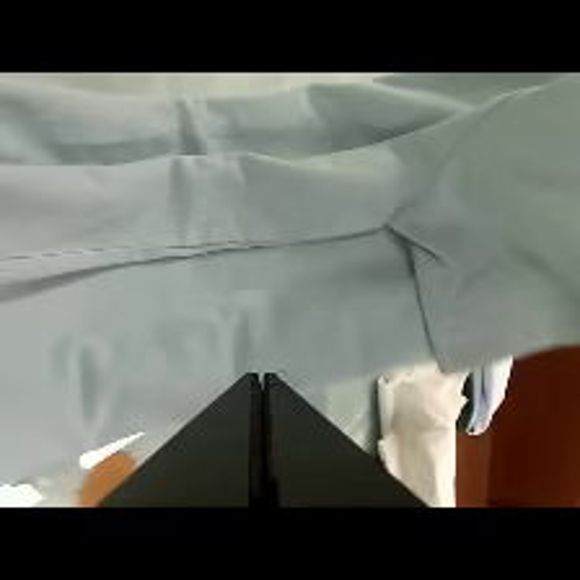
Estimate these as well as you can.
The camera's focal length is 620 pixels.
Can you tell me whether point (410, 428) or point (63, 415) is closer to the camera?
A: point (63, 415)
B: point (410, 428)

A: point (63, 415)

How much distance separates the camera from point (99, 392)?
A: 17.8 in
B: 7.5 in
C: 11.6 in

C: 11.6 in

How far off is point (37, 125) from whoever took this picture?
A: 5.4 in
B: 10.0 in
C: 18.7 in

B: 10.0 in

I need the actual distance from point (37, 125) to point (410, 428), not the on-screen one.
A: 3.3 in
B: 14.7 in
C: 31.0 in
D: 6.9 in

B: 14.7 in

